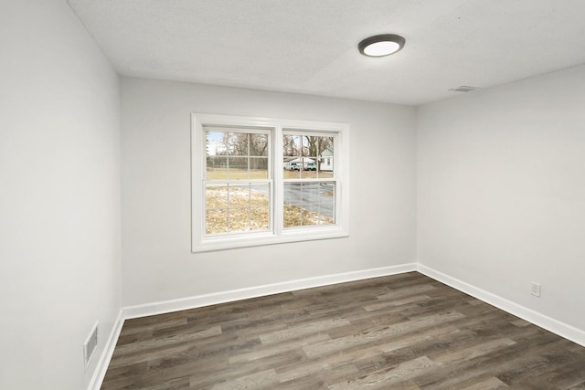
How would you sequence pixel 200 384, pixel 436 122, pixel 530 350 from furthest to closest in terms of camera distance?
pixel 436 122 → pixel 530 350 → pixel 200 384

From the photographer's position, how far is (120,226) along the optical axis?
2.93m

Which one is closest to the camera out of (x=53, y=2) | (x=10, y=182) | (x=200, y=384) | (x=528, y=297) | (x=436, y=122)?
(x=10, y=182)

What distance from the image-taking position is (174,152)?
123 inches

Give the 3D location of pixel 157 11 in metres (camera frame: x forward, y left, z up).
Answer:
(1.75, 0.82, 1.11)

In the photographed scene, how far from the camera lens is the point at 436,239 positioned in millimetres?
4082

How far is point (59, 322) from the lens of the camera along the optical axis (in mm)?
1477

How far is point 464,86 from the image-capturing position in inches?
128

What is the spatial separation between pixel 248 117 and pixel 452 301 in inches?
127

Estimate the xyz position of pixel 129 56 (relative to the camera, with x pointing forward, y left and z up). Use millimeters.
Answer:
(2424, 1364, 1162)

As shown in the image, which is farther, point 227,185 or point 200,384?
point 227,185

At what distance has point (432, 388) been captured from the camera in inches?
80.3

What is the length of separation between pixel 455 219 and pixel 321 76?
8.32 feet

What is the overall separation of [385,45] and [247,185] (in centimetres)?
215

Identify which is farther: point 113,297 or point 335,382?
point 113,297

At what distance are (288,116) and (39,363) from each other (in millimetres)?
3051

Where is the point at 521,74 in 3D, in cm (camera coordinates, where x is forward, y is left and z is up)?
(282, -223, 117)

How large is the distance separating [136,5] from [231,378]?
2550 millimetres

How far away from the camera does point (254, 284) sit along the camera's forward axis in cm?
353

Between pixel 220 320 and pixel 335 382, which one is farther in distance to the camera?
pixel 220 320

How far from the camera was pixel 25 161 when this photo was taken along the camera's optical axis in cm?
119

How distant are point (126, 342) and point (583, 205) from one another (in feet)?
13.9

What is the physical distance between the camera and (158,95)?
3027 mm
